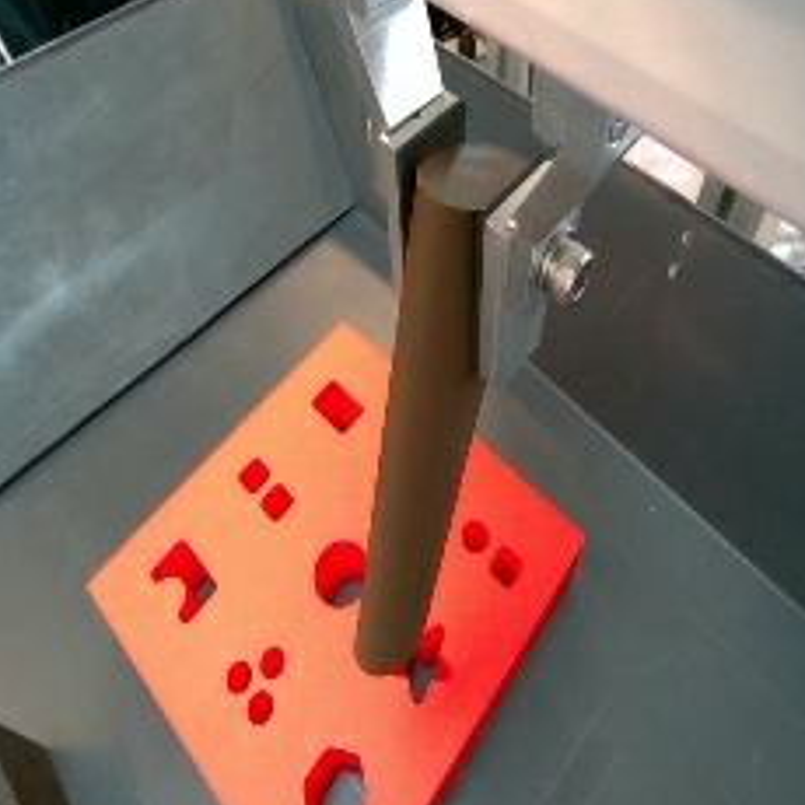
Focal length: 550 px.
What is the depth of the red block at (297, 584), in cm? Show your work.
Real size ≈ 23.3 cm
Opposite edges: (185, 479), (471, 747)
Apparent size = sqrt((471 - 185)^2 + (747 - 479)^2) = 392 px
Depth = focal length * real size / apparent size = 550 * 23.3 / 392 = 32.7 cm
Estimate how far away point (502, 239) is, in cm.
11.3
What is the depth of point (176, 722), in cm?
30.8
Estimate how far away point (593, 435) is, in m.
0.450
